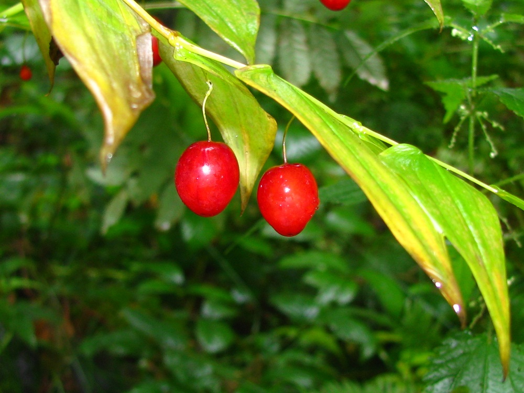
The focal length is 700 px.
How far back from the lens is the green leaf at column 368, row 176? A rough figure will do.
Maybe 11cm.

